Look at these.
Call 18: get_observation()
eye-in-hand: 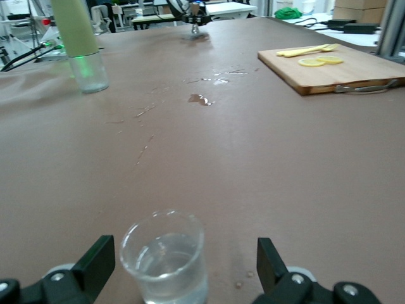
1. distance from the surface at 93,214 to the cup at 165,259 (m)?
Approximately 0.103 m.
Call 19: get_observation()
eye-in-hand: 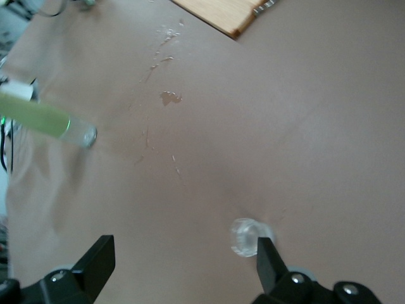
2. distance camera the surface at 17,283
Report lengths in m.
It's roughly 0.099 m from the lens.
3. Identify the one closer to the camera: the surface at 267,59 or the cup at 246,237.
The cup at 246,237 is closest.
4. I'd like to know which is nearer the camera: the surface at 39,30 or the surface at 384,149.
The surface at 384,149.
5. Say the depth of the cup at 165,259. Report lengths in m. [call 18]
The depth is 0.188 m.
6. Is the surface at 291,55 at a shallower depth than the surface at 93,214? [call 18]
no
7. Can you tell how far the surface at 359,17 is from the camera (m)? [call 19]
About 0.393 m.
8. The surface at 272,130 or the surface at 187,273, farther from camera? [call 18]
The surface at 272,130 is further away.
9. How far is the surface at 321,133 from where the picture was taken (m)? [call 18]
Estimated at 0.339 m.
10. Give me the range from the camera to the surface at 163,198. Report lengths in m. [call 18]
Around 0.257 m.
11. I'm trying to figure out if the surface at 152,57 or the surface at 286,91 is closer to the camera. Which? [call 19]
The surface at 286,91 is closer.
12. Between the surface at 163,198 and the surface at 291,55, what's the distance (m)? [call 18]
Just about 0.544 m.
